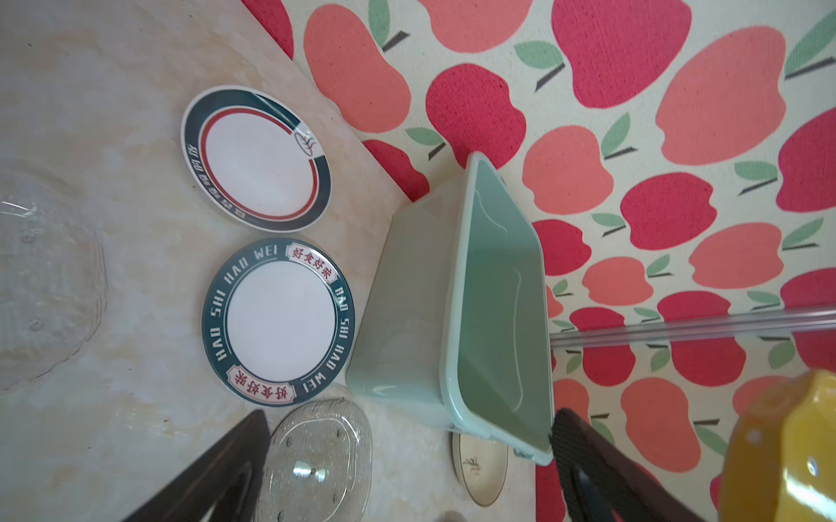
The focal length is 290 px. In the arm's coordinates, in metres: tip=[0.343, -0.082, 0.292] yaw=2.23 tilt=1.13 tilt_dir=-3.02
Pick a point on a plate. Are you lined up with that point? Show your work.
Plate: pixel (257, 162)
Going straight down, the gripper lands at: (182, 409)
Error right in the image ≈ 0.009 m
Error up in the image ≈ 0.269 m
Image right, in the arm's axes = (cos(yaw), sin(yaw)) = (cos(2.23), sin(2.23)) = (-0.612, 0.790)
Image up, in the arm's axes = (-sin(yaw), cos(yaw)) = (-0.790, -0.612)
Move = error right · image right + error up · image up = 0.009 · (-0.612, 0.790) + 0.269 · (-0.790, -0.612) = (-0.218, -0.158) m
Goal = tip + move = (0.343, -0.082) + (-0.218, -0.158) = (0.125, -0.240) m
Distance to move = √((-0.218)² + (-0.158)²) = 0.269 m
Lined up (within 0.02 m)? 0.269 ≥ 0.02, so no
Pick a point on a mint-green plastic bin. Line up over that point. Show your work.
Mint-green plastic bin: pixel (451, 356)
Going straight down, the gripper lands at: (182, 409)
Error right in the image ≈ 0.158 m
Error up in the image ≈ 0.039 m
Image right, in the arm's axes = (cos(yaw), sin(yaw)) = (cos(2.23), sin(2.23)) = (-0.612, 0.790)
Image up, in the arm's axes = (-sin(yaw), cos(yaw)) = (-0.790, -0.612)
Move = error right · image right + error up · image up = 0.158 · (-0.612, 0.790) + 0.039 · (-0.790, -0.612) = (-0.128, 0.101) m
Goal = tip + move = (0.343, -0.082) + (-0.128, 0.101) = (0.215, 0.019) m
Distance to move = √((-0.128)² + 0.101²) = 0.163 m
Lined up before moving (within 0.02 m)? 0.163 ≥ 0.02, so no
